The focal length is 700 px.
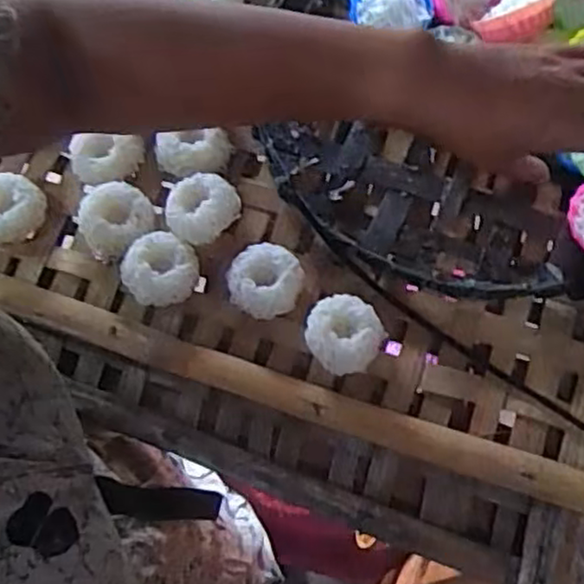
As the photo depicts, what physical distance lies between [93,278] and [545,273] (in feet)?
1.06

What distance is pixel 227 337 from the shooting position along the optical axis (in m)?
0.50

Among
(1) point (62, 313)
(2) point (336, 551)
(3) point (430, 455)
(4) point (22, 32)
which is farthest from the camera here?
(2) point (336, 551)

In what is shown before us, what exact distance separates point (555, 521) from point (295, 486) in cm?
17.4

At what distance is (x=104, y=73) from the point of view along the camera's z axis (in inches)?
14.63

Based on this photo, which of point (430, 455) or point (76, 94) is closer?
point (76, 94)

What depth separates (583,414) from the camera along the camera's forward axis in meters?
0.46

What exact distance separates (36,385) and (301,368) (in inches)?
7.41

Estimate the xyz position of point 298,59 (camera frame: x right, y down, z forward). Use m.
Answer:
(0.003, -0.128, 0.391)

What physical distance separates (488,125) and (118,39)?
21.3 centimetres

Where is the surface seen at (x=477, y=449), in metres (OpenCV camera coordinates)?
(0.122, 0.104, 0.454)

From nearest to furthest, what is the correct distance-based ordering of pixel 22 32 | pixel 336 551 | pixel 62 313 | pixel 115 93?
pixel 22 32 → pixel 115 93 → pixel 62 313 → pixel 336 551

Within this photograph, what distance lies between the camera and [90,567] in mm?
337

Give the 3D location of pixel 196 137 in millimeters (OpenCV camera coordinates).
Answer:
(-70, -113, 519)

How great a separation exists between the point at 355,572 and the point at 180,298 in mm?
746

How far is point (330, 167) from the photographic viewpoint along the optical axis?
52.9 cm

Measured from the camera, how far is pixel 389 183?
51.6 centimetres

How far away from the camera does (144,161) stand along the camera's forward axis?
53.7cm

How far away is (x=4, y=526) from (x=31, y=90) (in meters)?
0.21

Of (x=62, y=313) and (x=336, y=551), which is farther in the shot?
(x=336, y=551)

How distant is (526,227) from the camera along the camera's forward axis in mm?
515

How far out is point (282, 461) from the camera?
0.49m
